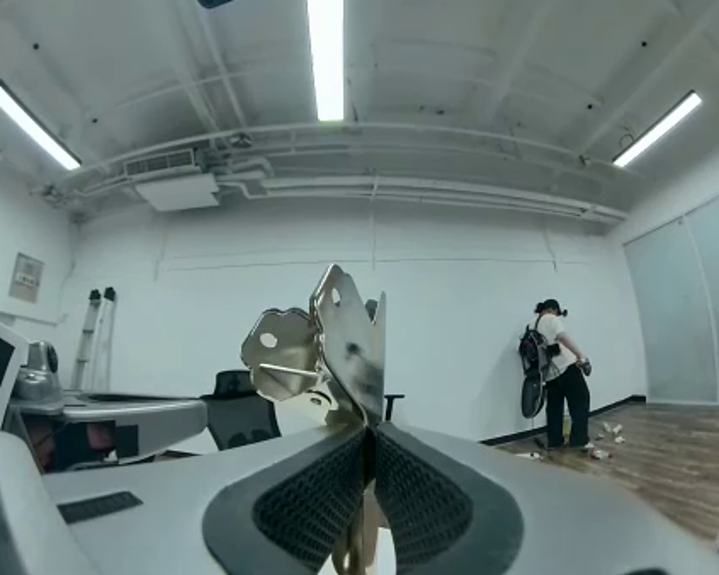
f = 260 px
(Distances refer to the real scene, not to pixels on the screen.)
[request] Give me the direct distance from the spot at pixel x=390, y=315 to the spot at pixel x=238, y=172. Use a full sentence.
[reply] The distance of the spot at pixel x=390, y=315 from the spot at pixel x=238, y=172 is about 2.09 metres.
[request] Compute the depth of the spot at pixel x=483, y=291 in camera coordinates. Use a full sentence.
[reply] The depth of the spot at pixel x=483, y=291 is 2.70 metres.
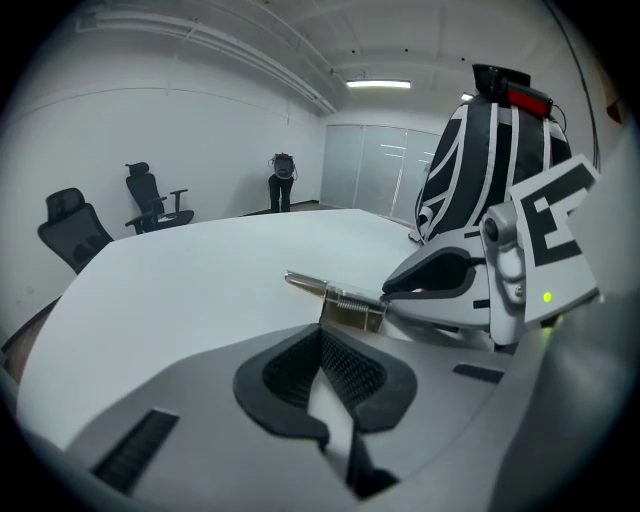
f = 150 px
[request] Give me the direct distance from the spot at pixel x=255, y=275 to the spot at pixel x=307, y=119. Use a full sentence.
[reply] The distance of the spot at pixel x=255, y=275 from the spot at pixel x=307, y=119 is about 4.43 metres.
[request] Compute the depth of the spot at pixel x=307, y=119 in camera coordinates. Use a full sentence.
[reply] The depth of the spot at pixel x=307, y=119 is 3.04 metres.
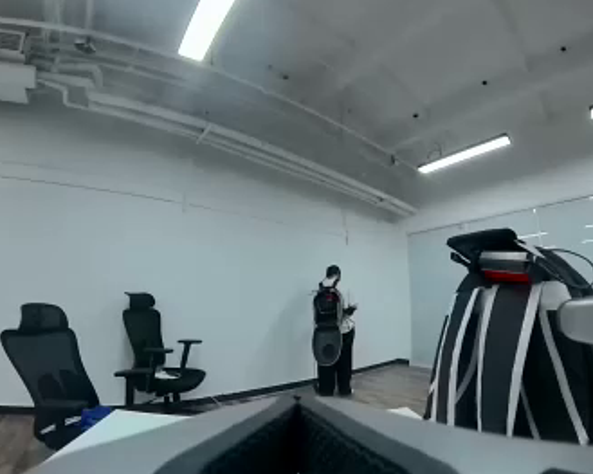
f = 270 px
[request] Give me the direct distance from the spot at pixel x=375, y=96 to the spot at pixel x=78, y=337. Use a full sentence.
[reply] The distance of the spot at pixel x=375, y=96 from the spot at pixel x=78, y=337 is about 4.27 metres.
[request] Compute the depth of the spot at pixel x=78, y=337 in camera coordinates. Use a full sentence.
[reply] The depth of the spot at pixel x=78, y=337 is 1.85 metres.
